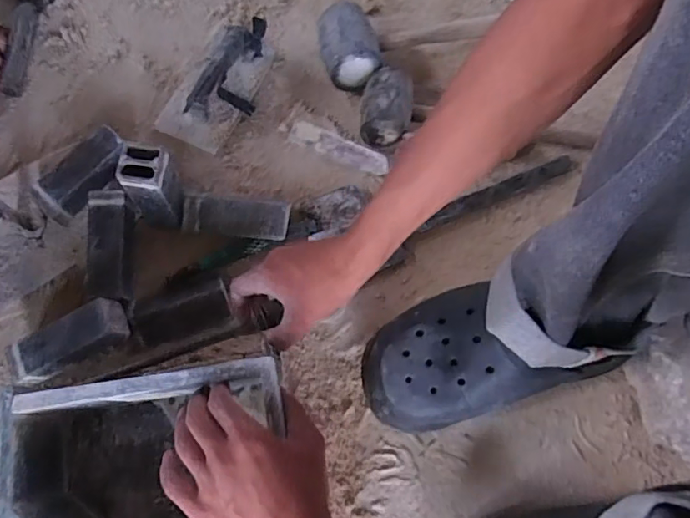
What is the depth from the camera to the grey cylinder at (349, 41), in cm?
65.6
